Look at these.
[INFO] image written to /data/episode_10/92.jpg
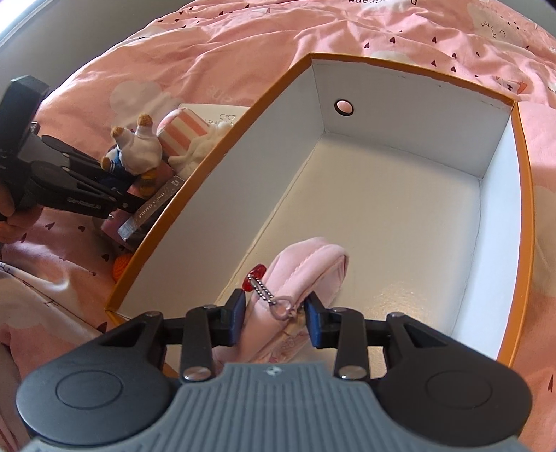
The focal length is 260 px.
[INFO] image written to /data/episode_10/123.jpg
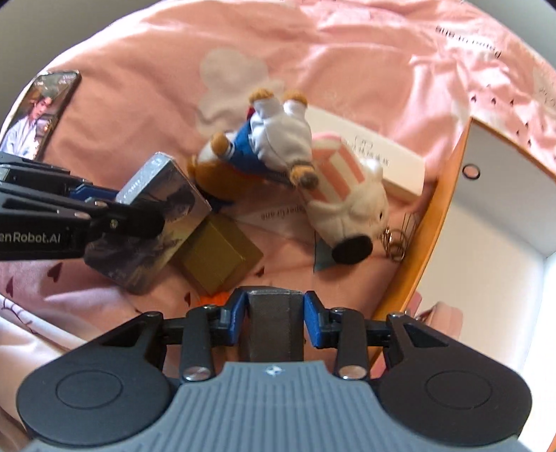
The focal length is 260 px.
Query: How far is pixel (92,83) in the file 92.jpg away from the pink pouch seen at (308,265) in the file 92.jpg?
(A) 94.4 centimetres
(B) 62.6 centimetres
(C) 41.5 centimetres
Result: (C) 41.5 centimetres
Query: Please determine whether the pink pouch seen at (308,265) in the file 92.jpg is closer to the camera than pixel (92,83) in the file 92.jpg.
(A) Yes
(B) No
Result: (A) Yes
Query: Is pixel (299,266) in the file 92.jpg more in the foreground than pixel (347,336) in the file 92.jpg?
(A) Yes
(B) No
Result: (B) No
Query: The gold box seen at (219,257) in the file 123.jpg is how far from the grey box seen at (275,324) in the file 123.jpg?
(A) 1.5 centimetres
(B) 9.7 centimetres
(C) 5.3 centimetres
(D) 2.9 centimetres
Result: (B) 9.7 centimetres
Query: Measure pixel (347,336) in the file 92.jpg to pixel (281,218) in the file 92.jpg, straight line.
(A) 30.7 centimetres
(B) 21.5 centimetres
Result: (B) 21.5 centimetres
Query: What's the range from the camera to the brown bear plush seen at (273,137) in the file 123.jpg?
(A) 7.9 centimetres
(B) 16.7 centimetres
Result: (B) 16.7 centimetres
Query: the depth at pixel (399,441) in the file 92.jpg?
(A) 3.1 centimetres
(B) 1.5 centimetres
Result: (A) 3.1 centimetres
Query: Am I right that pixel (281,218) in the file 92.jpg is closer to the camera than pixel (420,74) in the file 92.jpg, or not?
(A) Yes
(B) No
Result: (B) No
